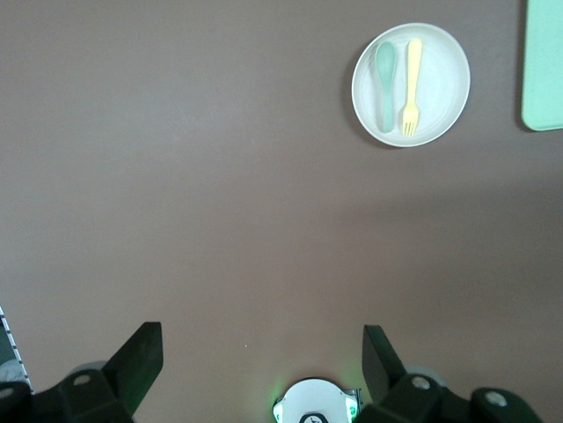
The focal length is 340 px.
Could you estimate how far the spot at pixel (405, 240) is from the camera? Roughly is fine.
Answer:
67 centimetres
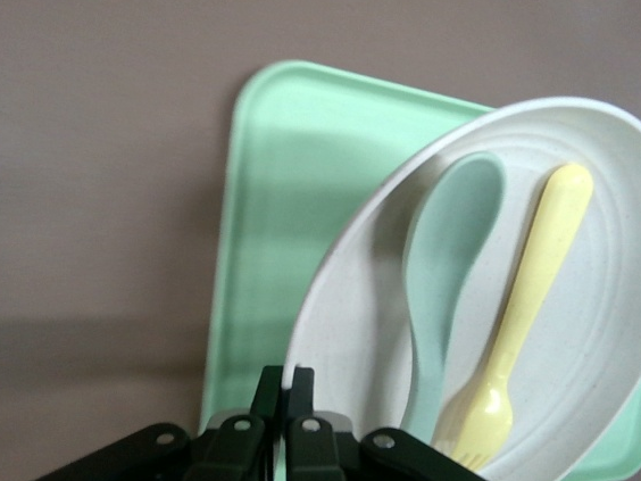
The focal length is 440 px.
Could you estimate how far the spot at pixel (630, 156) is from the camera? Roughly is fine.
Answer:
19 centimetres
